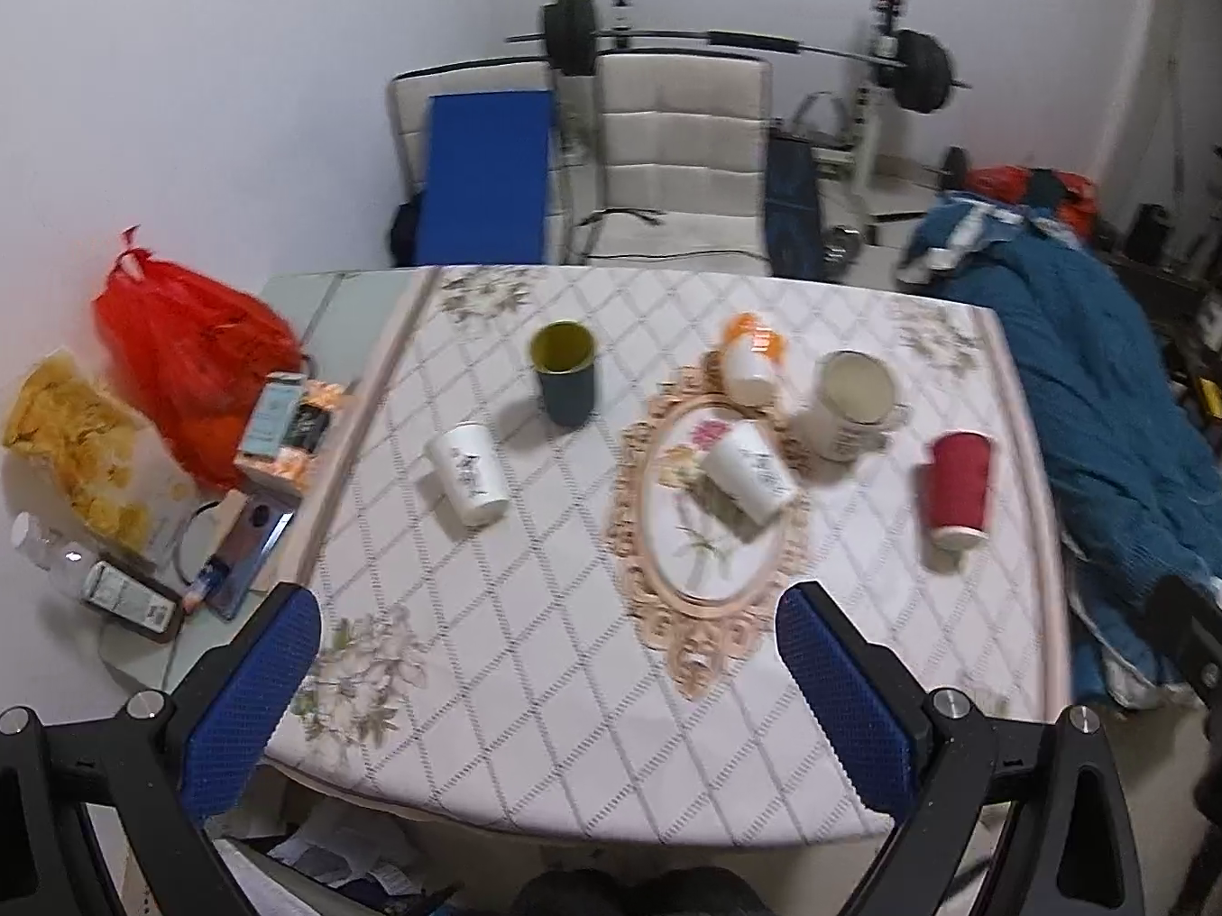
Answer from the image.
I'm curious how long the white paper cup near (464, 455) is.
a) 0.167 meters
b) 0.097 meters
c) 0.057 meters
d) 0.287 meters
b
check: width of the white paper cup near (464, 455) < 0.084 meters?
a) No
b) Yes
b
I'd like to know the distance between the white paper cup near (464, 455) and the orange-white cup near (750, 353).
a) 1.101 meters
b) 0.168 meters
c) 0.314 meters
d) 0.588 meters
c
